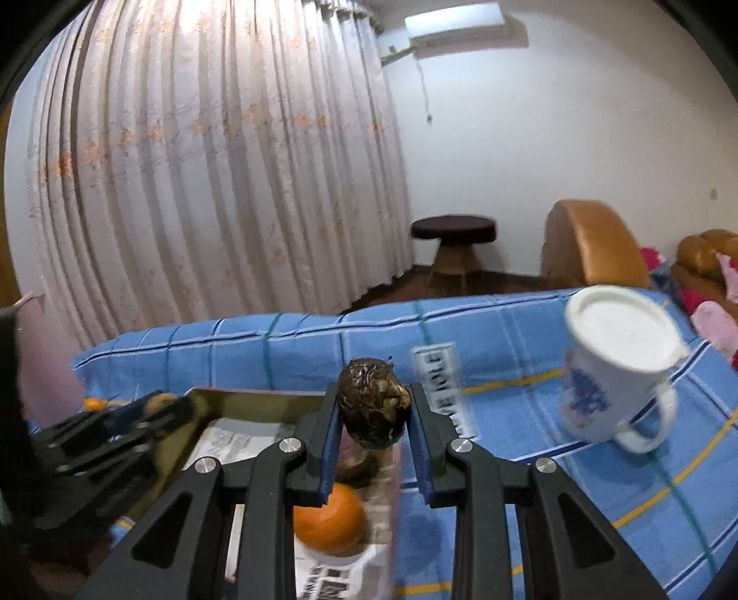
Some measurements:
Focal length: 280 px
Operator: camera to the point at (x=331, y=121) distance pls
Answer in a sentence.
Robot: Relative to the camera, the point at (x=331, y=121) sits at a depth of 1.46 metres.
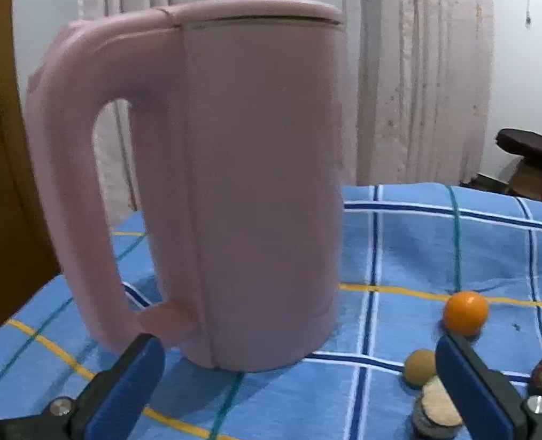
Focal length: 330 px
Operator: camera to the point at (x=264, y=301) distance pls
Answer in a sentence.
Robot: Relative to the camera, the point at (x=264, y=301) sits at a depth of 0.18 metres.
